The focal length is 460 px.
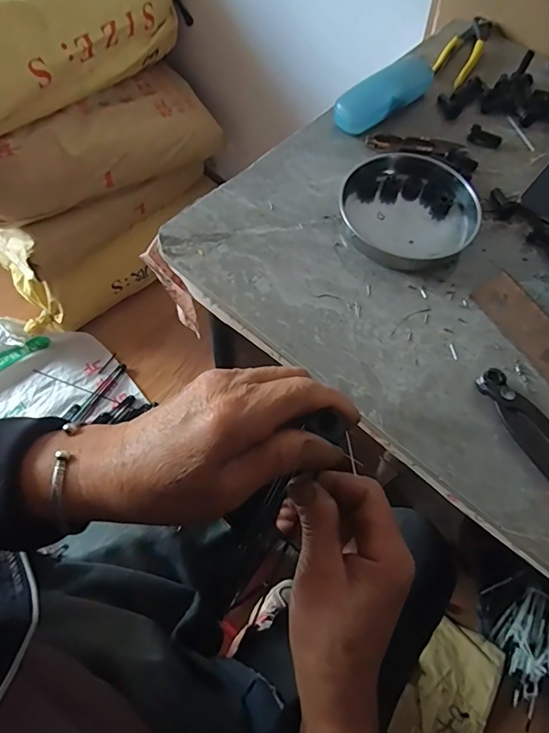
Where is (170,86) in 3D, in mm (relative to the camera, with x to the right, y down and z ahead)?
(-271, -727, 1199)

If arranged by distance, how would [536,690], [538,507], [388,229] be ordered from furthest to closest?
[536,690], [388,229], [538,507]

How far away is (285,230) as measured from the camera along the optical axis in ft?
1.59

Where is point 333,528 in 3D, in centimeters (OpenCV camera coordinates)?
(3.2, 8.8, 25.2)

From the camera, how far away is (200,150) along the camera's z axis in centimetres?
121.0

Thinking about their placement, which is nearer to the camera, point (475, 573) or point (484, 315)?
point (484, 315)

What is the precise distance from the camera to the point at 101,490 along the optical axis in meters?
0.22

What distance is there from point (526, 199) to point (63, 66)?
2.982ft

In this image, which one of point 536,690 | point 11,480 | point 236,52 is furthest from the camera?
point 236,52

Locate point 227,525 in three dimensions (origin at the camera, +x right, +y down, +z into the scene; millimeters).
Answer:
(-55, 184, 534)

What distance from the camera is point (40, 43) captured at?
0.89 metres

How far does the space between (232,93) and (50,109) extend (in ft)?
1.92

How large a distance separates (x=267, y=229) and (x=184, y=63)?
1.04 metres

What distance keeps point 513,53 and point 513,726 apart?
49.87 inches

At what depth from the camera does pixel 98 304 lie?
51.79 inches

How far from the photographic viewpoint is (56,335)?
1.30 metres

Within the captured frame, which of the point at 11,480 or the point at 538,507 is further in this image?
the point at 538,507

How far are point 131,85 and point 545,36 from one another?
0.90 meters

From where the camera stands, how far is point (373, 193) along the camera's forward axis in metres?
0.52

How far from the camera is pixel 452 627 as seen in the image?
1.04m

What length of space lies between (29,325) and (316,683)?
121.2cm

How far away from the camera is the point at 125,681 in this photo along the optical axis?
0.35 metres

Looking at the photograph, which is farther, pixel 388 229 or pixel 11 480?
pixel 388 229
